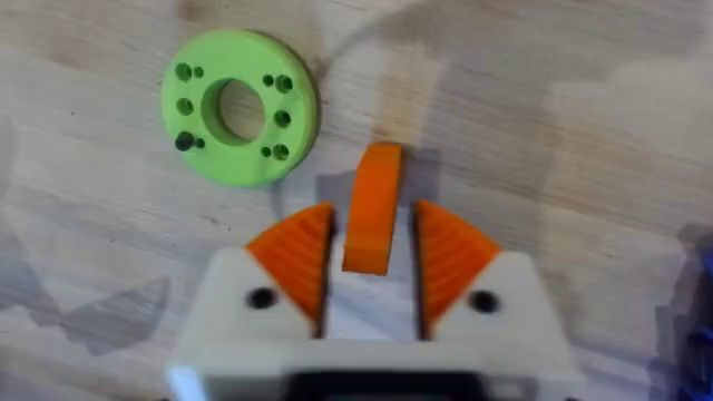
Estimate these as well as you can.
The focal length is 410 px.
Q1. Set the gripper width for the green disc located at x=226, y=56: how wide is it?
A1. Just about 9.0 cm.

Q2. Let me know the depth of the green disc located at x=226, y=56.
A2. Estimated at 22.3 cm.

